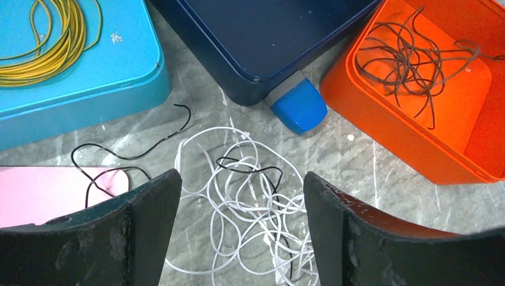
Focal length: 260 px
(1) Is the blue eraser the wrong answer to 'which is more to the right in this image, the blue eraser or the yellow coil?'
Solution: no
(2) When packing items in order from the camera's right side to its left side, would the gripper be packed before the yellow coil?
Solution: yes
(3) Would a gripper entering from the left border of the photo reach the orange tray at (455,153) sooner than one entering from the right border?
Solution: no
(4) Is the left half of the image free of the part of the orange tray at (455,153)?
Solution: yes
